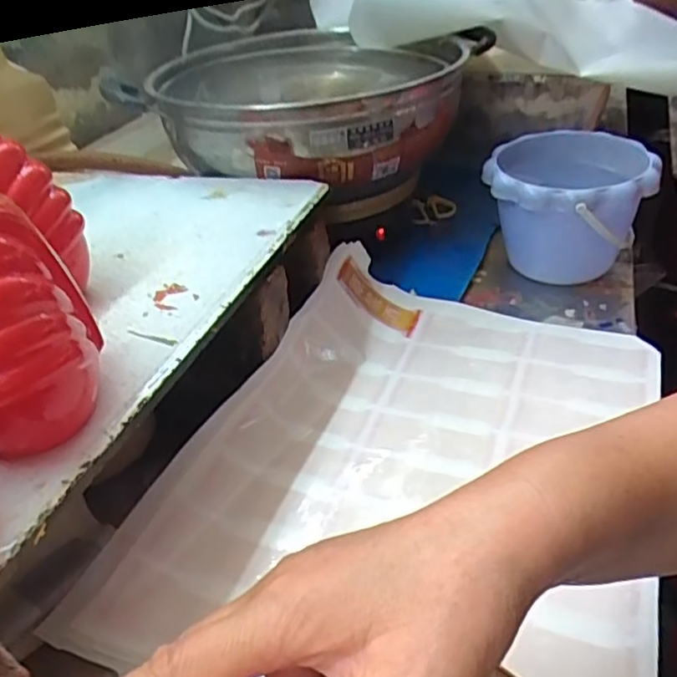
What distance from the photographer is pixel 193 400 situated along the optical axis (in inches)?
21.38

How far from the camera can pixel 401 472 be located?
0.459 meters

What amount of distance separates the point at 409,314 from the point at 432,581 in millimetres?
427

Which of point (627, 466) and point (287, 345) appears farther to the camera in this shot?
point (287, 345)

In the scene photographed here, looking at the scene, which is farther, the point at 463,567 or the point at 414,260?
the point at 414,260

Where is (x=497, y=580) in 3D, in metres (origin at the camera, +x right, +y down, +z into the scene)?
(0.048, 0.073, 0.195)

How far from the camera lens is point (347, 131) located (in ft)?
1.768

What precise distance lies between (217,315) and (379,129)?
0.792 feet

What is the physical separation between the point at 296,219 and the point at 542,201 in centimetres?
22.4

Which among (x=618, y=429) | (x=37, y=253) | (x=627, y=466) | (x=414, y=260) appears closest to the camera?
(x=627, y=466)

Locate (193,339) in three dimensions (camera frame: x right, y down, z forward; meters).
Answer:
(-0.089, 0.001, 0.393)

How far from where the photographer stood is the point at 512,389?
0.521 metres

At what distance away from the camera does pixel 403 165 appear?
2.037 ft

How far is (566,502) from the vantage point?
0.216 m

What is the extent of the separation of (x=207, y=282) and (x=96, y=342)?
0.373 feet

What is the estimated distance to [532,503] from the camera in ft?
0.702

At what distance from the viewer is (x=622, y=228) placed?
1.976 ft

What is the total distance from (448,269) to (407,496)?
35.2 cm

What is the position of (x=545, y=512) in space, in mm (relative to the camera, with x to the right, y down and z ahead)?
(68, 57, 212)

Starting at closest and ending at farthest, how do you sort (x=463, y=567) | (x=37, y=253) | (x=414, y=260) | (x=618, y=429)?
(x=463, y=567), (x=618, y=429), (x=37, y=253), (x=414, y=260)

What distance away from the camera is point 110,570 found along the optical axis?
1.286ft

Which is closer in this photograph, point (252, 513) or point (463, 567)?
point (463, 567)

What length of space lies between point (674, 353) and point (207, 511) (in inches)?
40.08
